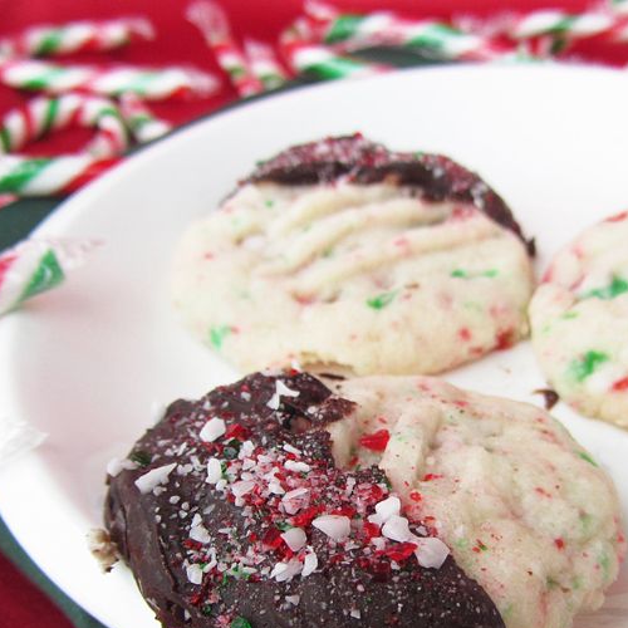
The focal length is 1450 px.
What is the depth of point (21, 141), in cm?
27.6
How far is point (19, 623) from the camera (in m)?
0.196
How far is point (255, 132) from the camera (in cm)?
24.8
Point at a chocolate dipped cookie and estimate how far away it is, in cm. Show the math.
Pixel: (366, 530)
Edges: (106, 511), (622, 549)
Apparent span = √((622 − 106)² + (549 − 511)²) = 517 px
True span ≈ 6.0 cm
Depth = focal length × true span / apparent span = 1450 × 6.0 / 517 = 16.8 cm
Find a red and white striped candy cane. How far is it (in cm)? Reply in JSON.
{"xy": [89, 78], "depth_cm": 28.7}
